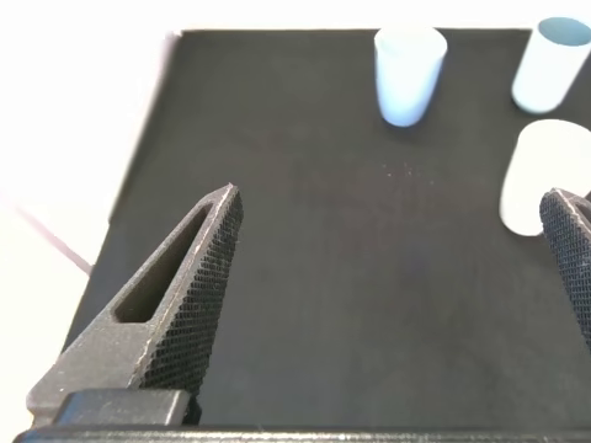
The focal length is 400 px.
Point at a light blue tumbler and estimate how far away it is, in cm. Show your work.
Location: (409, 47)
Edges: (410, 28), (410, 124)
Apparent size = 124 − 28 = 96 px
True size ≈ 11.0 cm
Depth = focal length × true size ÷ apparent size = 400 × 11.0 ÷ 96 = 45.8 cm
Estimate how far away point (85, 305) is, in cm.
38.2
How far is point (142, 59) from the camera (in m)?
0.535
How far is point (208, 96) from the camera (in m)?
0.554
